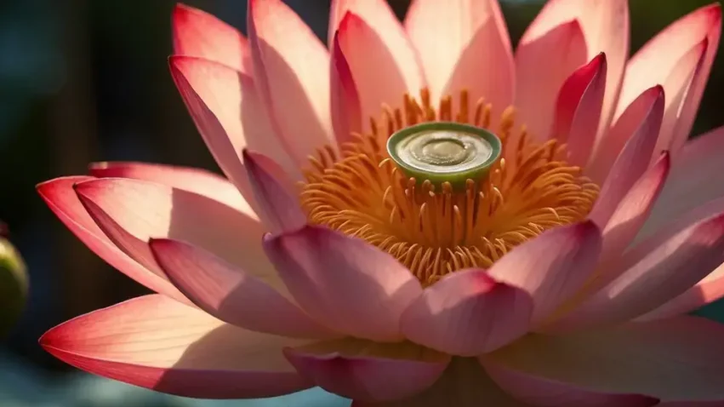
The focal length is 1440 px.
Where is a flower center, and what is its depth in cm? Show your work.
Location: (443, 186)
Opposite edges: (302, 183), (597, 188)
Size in pixels = √((597 − 302)² + (188 − 183)²) = 295 px
Actual size ≈ 7.7 cm
Depth = focal length × actual size ÷ size in pixels = 1440 × 7.7 ÷ 295 = 37.6 cm
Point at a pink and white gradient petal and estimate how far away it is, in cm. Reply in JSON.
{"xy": [673, 369], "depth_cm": 32.5}
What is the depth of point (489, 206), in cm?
37.9
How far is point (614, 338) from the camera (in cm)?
33.4
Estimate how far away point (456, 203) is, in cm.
37.2
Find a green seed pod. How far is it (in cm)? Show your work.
Location: (444, 152)
Opposite edges: (387, 150), (499, 154)
Size in pixels = √((499 − 387)² + (154 − 150)²) = 112 px
Actual size ≈ 2.9 cm
Depth = focal length × actual size ÷ size in pixels = 1440 × 2.9 ÷ 112 = 37.3 cm
